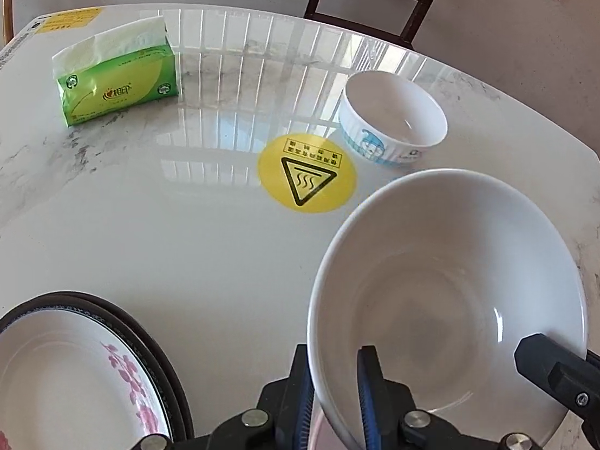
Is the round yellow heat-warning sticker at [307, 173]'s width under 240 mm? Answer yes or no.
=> Yes.
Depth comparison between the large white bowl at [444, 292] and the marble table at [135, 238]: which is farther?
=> The marble table.
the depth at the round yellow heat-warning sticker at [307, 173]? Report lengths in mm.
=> 314 mm.
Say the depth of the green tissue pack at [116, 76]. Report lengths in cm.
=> 23.6 cm.
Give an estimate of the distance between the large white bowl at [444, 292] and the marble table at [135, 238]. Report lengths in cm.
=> 24.0 cm.
